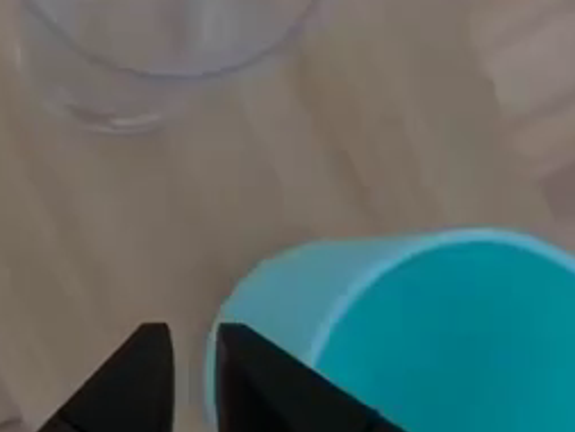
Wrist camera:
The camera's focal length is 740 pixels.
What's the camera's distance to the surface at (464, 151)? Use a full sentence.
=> The range from the camera to the surface at (464, 151) is 27.4 centimeters.
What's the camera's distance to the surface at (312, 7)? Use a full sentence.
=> The range from the camera to the surface at (312, 7) is 25.6 centimeters.
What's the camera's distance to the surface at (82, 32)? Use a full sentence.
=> The range from the camera to the surface at (82, 32) is 22.8 centimeters.
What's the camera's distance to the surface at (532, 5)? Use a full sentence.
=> The range from the camera to the surface at (532, 5) is 33.6 centimeters.
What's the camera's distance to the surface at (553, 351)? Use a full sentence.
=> The range from the camera to the surface at (553, 351) is 19.6 centimeters.
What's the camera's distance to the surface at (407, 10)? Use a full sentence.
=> The range from the camera to the surface at (407, 10) is 26.8 centimeters.
